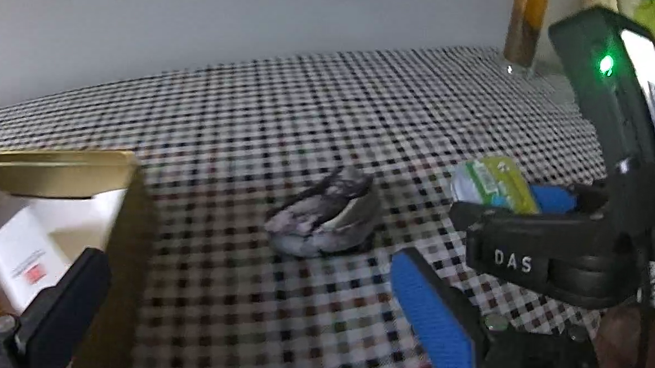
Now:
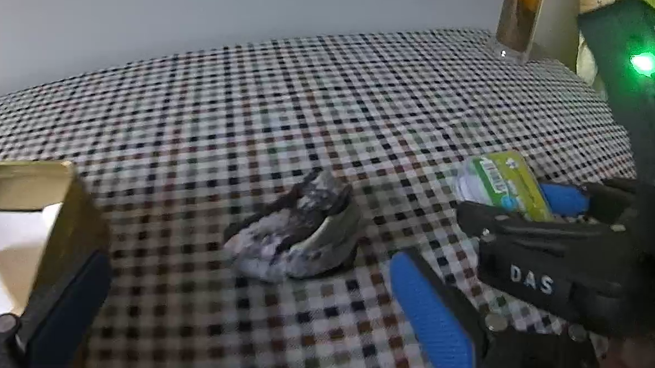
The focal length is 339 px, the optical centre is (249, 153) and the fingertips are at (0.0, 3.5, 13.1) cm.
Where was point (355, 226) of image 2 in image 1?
[374, 211]
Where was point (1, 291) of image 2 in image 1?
[62, 263]
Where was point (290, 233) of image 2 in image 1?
[322, 212]
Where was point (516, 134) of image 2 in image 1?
[518, 142]
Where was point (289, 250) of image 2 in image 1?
[322, 227]
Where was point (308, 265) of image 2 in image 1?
[336, 240]
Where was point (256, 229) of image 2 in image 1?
[293, 210]
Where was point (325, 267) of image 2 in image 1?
[350, 243]
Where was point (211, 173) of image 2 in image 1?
[248, 169]
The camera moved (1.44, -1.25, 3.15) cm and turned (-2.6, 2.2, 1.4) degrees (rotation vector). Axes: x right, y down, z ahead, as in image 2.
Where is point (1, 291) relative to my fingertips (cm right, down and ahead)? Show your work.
Match in image 1: (62, 263)
Lens distortion: too large to triangulate
Estimated depth ≈ 12.0 cm
Right of the camera ≈ -11.9 cm
Down from the camera ≈ 6.6 cm
Offset = (right, down, depth) − fingertips = (-11.9, 6.6, 12.0) − (0.0, 3.5, 13.1) = (-11.9, 3.1, -1.1) cm
Is that point where the fingertips would close? no
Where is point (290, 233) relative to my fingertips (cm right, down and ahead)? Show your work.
Match in image 1: (322, 212)
Lens distortion: small
Corrected for the turn = (322, 212) rotated by (2.6, -2.2, -1.4) degrees = (309, 194)
Shift in y = 194 − 233 = -39 px
Pixels from centre = 194 − 153 = 41 px
Depth = (focal length × move down − pixels from centre × move ahead) ÷ shift = (339 × (-1.25) − 41 × 3.15) ÷ (-39) = (-423.75 − 129.15) ÷ (-39) = -552.9 ÷ (-39) = 14.2 cm
Right of the camera = (x − centre x) × depth ÷ focal length = (290 − 249) × 14.2 ÷ 339 = 1.7 cm
Down from the camera = (y − centre y) × depth ÷ focal length = (233 − 153) × 14.2 ÷ 339 = 3.4 cm
Offset = (right, down, depth) − fingertips = (1.7, 3.4, 14.2) − (0.0, 3.5, 13.1) = (1.7, -0.1, 1.1) cm
Is that point where the fingertips would close? maybe
